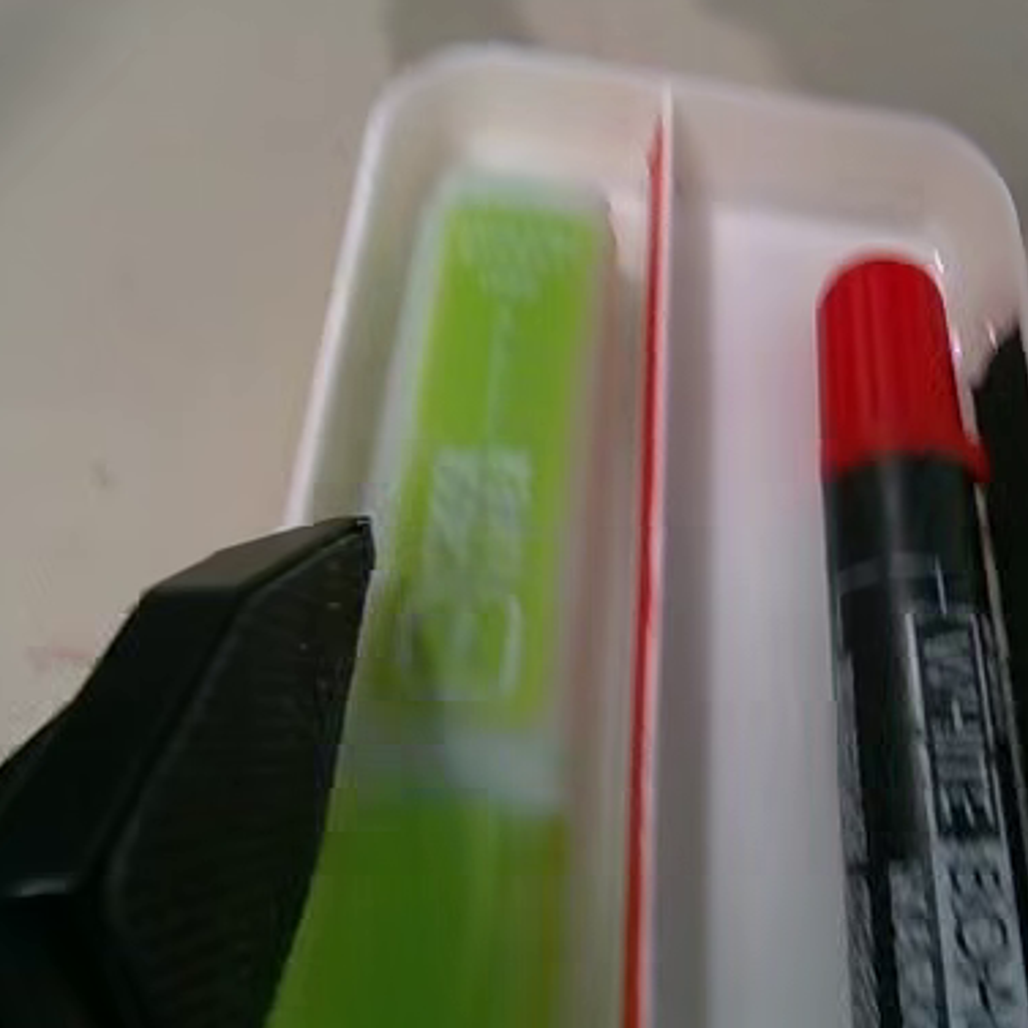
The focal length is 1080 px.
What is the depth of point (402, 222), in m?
0.139
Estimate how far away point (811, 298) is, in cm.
14.9
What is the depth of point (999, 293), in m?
0.143
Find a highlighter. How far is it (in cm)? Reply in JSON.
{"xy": [470, 729], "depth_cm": 10.2}
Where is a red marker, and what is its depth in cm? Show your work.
Position in the image: (909, 538)
Opposite edges: (841, 705), (1007, 694)
Apparent span = sqrt((1007 - 841)**2 + (705 - 694)**2) = 166 px
Real span ~ 1.7 cm
Distance = focal length * real span / apparent span = 1080 * 1.7 / 166 = 11.1 cm
